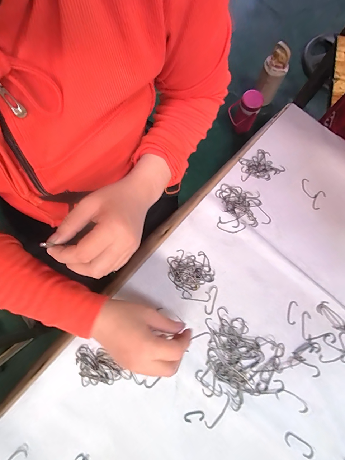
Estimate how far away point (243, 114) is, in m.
1.150
